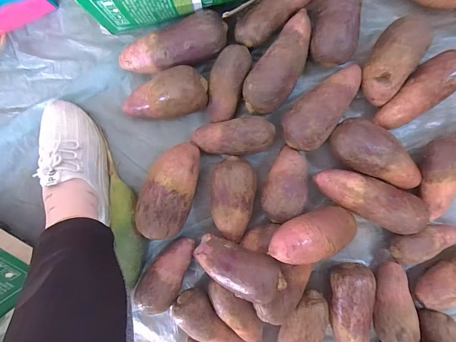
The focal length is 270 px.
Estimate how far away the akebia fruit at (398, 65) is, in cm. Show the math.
Edge pixels: (425, 17), (364, 96)
Actual size: about 15.9 cm
Size in pixels = sqrt((425 - 364)^2 + (96 - 17)^2) = 100 px
Distance = focal length * actual size / size in pixels = 270 * 15.9 / 100 = 42.9 cm
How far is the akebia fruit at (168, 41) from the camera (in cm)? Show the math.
Edge pixels: (123, 69), (225, 23)
Actual size: about 18.2 cm
Size in pixels = sqrt((225 - 123)^2 + (69 - 23)^2) = 112 px
Distance = focal length * actual size / size in pixels = 270 * 18.2 / 112 = 43.9 cm
